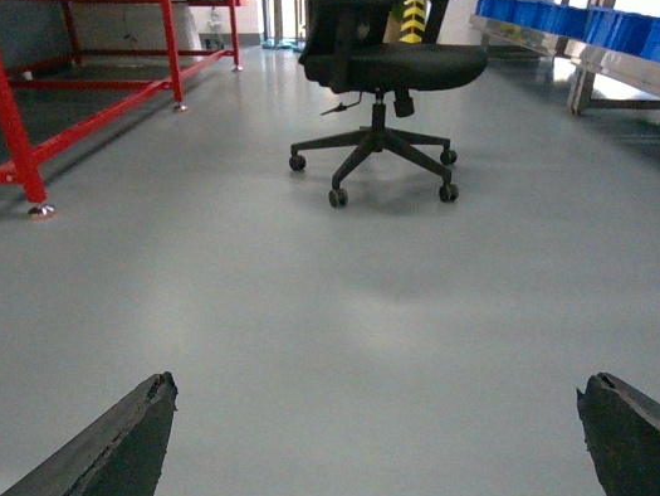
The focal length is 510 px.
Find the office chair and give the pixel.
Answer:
[382, 61]

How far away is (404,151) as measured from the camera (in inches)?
69.98

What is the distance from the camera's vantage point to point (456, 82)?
5.146 feet

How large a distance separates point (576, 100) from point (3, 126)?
2659mm

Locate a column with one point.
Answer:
(414,16)

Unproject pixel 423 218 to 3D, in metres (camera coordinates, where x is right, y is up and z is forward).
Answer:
(0.288, 0.090, 1.574)

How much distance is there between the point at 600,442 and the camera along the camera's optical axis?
90mm

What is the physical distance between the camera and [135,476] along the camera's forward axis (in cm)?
8.5

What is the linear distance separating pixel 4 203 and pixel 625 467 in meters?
1.955

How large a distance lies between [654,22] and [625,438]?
2.383 m

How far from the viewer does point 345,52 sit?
58.81 inches

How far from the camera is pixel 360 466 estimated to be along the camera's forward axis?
77.1 centimetres

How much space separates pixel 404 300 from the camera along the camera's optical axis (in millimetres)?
1175

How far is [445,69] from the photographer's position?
1516mm

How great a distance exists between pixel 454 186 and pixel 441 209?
0.376ft

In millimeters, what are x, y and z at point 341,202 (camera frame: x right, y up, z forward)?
(36, 148, 1651)
